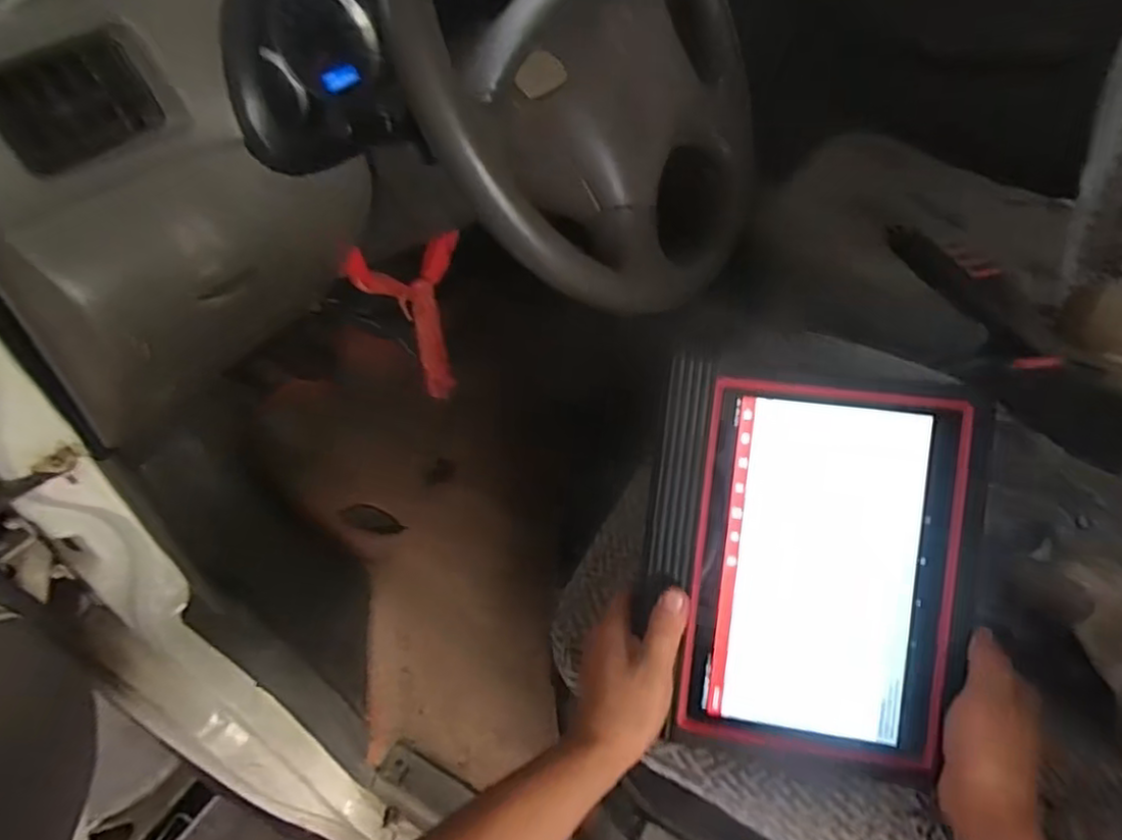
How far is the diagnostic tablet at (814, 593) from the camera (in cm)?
47.1
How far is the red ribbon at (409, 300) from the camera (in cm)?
78.6
